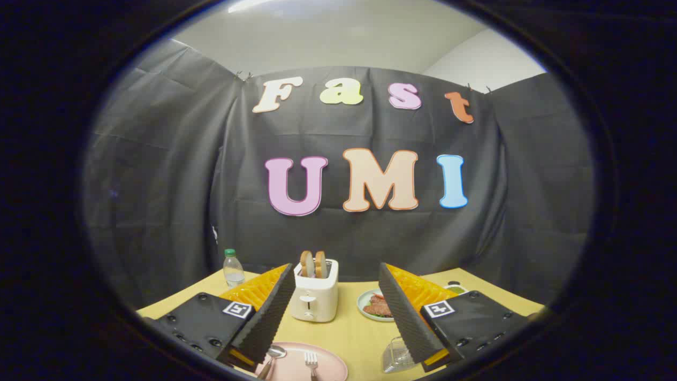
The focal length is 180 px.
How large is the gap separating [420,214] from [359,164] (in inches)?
15.73

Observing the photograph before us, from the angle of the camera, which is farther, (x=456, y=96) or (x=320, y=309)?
(x=456, y=96)

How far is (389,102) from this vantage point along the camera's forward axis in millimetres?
856

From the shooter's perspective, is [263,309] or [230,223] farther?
[230,223]

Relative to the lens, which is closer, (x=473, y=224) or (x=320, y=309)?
(x=320, y=309)

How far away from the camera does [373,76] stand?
88.7cm

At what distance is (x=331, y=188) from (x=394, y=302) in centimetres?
73.1

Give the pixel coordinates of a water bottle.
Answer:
(232, 268)

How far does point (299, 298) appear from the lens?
34.6 centimetres

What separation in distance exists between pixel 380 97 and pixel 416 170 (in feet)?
1.734

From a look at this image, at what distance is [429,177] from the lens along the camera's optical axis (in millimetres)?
785

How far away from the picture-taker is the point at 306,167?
832mm

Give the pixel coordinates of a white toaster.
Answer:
[316, 297]

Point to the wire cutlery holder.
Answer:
[396,356]

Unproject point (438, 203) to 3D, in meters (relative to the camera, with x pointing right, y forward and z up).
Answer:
(0.492, 0.763, -0.067)

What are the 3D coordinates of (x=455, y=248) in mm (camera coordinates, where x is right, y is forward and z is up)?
(607, 713, -339)

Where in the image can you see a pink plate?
[328,357]

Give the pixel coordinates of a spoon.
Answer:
(273, 355)

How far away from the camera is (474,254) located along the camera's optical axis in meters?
0.698

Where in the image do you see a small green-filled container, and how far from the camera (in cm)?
[455,288], 45.9 cm

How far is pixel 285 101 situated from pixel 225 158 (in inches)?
20.46

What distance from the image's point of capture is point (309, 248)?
78.0 centimetres

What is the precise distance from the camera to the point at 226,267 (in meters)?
0.398
